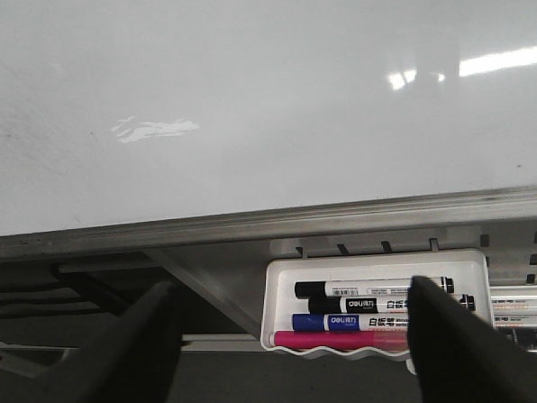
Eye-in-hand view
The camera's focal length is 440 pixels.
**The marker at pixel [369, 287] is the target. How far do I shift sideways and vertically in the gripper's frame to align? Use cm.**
Shift 7 cm right and 15 cm down.

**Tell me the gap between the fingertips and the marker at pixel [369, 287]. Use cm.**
My estimate: 30 cm.

